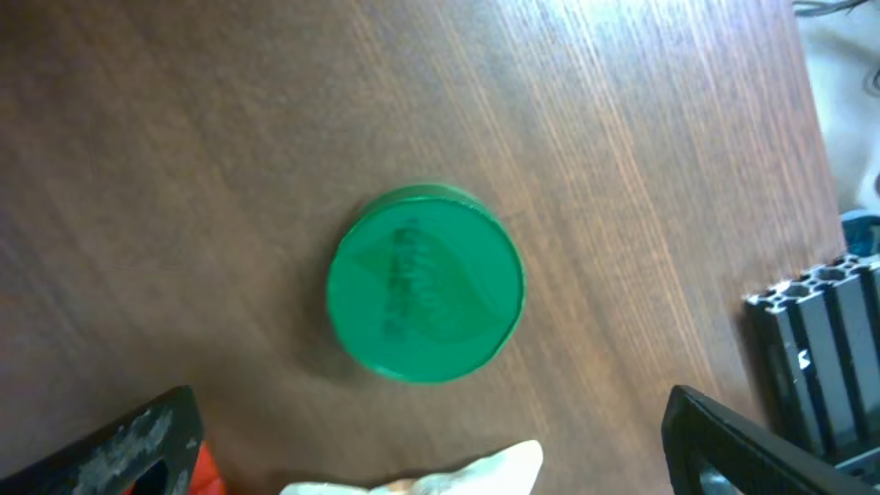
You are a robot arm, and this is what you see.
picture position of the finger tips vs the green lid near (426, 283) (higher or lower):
lower
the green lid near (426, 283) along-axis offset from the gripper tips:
5.7 cm
